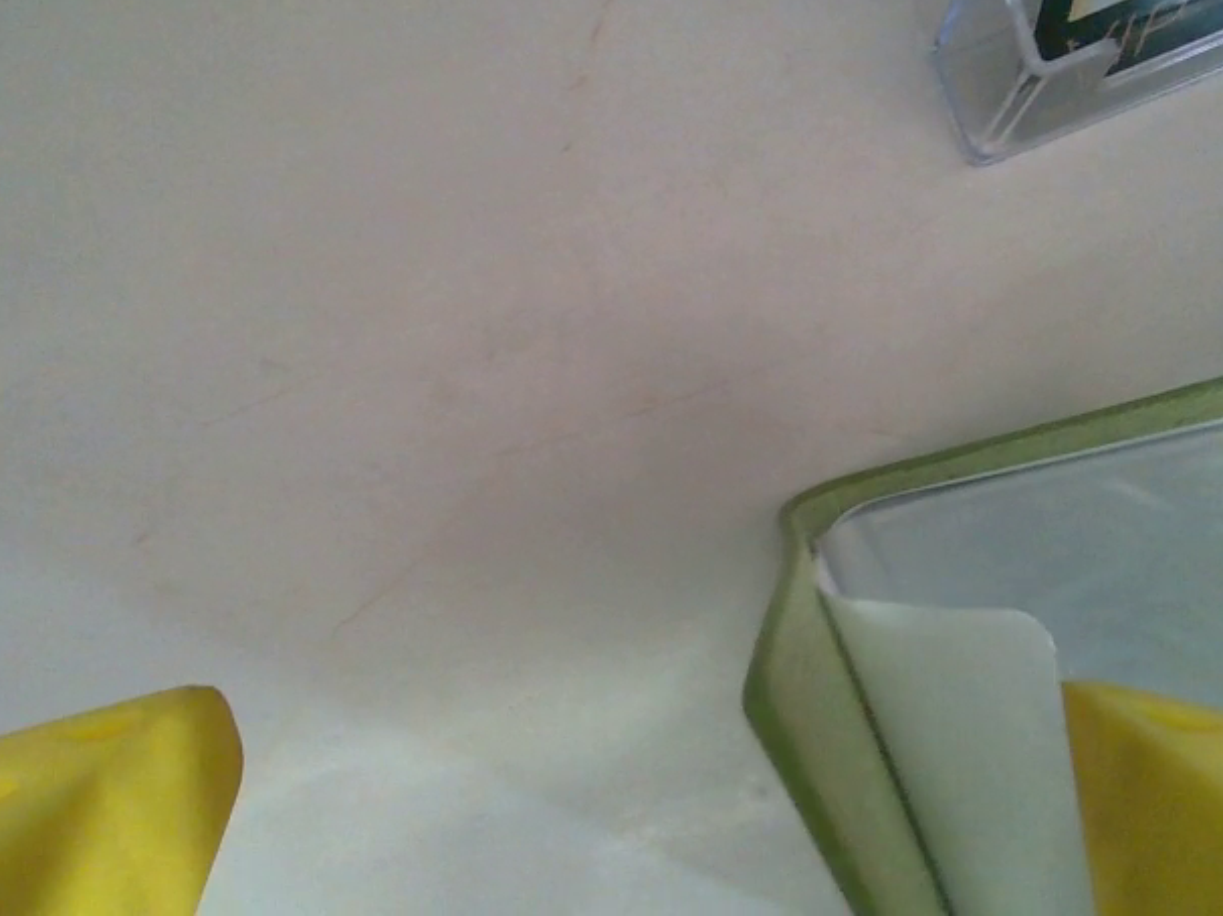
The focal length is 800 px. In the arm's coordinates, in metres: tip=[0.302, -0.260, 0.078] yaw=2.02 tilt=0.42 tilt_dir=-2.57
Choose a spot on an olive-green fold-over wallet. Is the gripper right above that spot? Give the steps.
Olive-green fold-over wallet: pixel (788, 757)
Where the gripper would land: (649, 599)
Error right in the image ≈ 0.027 m
Error up in the image ≈ -0.032 m
Image right, in the arm's axes = (cos(yaw), sin(yaw)) = (cos(2.02), sin(2.02)) = (-0.434, 0.901)
Image up, in the arm's axes = (-sin(yaw), cos(yaw)) = (-0.901, -0.434)
Move = error right × image right + error up × image up = 0.027 × (-0.434, 0.901) + (-0.032) × (-0.901, -0.434) = (0.017, 0.038) m
Goal = tip + move = (0.302, -0.260) + (0.017, 0.038) = (0.319, -0.222) m
Distance to move = √(0.017² + 0.038²) = 0.042 m
Lined up (within 0.02 m)? 0.042 ≥ 0.02, so no
